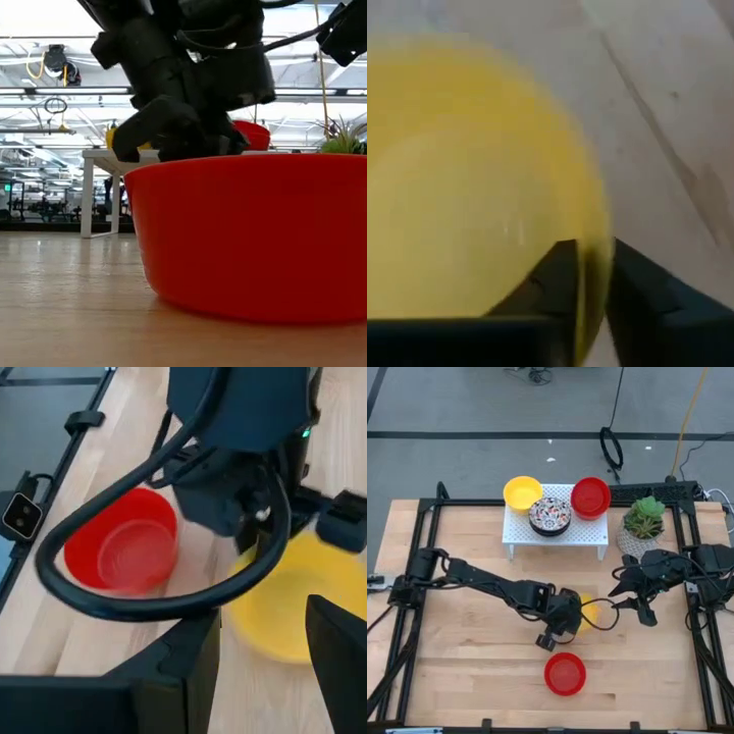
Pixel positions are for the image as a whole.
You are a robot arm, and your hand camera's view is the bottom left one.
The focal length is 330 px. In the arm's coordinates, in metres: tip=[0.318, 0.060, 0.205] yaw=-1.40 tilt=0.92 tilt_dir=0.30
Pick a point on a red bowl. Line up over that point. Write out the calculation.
Red bowl: at (126, 551)
Where the gripper would land: (282, 698)
Gap right in the image ≈ -0.160 m
Gap up in the image ≈ 0.155 m
Image right, in the arm's axes = (cos(yaw), sin(yaw)) = (cos(-1.40), sin(-1.40)) = (0.170, -0.985)
Image up, in the arm's axes = (-sin(yaw), cos(yaw)) = (0.985, 0.170)
Move = gap right × image right + gap up × image up = -0.160 × (0.170, -0.985) + 0.155 × (0.985, 0.170) = (0.125, 0.184) m
Target = tip + move = (0.318, 0.060) + (0.125, 0.184) = (0.443, 0.244) m
Distance to move = √(0.125² + 0.184²) = 0.222 m
Lined up before the move (within 0.02 m)? 0.222 ≥ 0.02, so no
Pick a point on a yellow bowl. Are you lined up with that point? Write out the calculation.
Yellow bowl: at (276, 615)
Where the gripper would land: (282, 698)
Gap right in the image ≈ 0.001 m
Gap up in the image ≈ 0.072 m
Image right, in the arm's axes = (cos(yaw), sin(yaw)) = (cos(-1.40), sin(-1.40)) = (0.170, -0.985)
Image up, in the arm's axes = (-sin(yaw), cos(yaw)) = (0.985, 0.170)
Move = gap right × image right + gap up × image up = 0.001 × (0.170, -0.985) + 0.072 × (0.985, 0.170) = (0.071, 0.011) m
Target = tip + move = (0.318, 0.060) + (0.071, 0.011) = (0.389, 0.071) m
Distance to move = √(0.071² + 0.011²) = 0.072 m
Lined up (within 0.02 m)? 0.072 ≥ 0.02, so no
